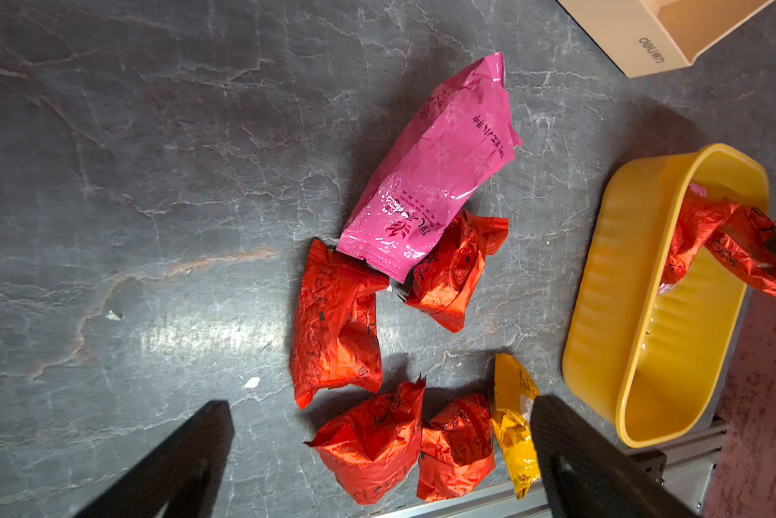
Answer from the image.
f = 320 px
Input: In the approach direction, what's the distance between the fingertips and the red tea bag at (735, 241)? [centimeters] Roughly is fine.
Output: 15
Input: sideways move needed to align with the red tea bag at (735, 241)? [centimeters] Roughly is fine. Use signs: + is right.
Output: +27
